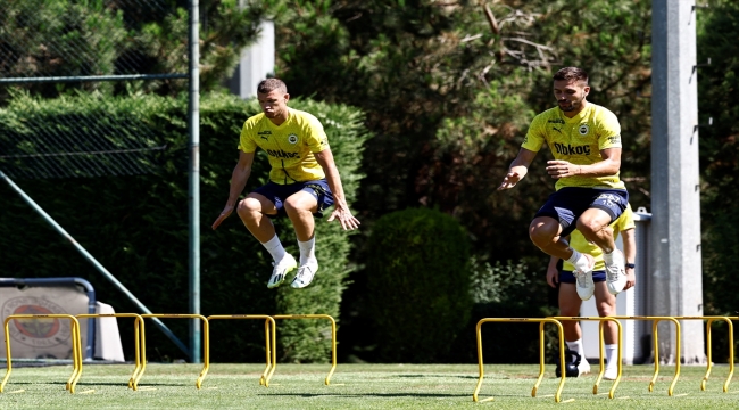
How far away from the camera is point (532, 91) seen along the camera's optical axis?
38.9 metres

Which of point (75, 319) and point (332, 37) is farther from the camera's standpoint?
point (332, 37)

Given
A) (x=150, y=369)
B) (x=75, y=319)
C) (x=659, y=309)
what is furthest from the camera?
(x=659, y=309)

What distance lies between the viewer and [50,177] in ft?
106

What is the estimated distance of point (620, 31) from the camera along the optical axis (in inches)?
1550

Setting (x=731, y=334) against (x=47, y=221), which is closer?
(x=731, y=334)

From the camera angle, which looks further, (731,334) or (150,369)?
(150,369)

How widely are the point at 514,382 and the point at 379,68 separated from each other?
17492 mm

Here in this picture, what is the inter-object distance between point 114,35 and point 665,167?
6769mm

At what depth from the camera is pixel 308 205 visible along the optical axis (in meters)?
21.2

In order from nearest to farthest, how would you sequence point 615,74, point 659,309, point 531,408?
1. point 531,408
2. point 659,309
3. point 615,74

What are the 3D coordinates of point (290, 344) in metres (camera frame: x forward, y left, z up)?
(31.78, 0.94, -1.66)

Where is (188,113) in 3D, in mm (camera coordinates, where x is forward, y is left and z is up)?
(30578, 2076, 1048)

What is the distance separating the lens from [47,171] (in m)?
32.2

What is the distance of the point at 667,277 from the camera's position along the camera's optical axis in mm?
31531

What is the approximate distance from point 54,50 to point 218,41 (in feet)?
11.4

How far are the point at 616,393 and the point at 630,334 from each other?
39.2ft

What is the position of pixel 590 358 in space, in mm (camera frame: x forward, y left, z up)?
(30719, -2543, -1759)

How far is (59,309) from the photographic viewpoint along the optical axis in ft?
97.5

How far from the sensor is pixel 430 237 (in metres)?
35.6

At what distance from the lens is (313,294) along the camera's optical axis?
31844 mm

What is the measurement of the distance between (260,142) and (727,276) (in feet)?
47.2

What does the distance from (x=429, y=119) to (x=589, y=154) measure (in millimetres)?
19723
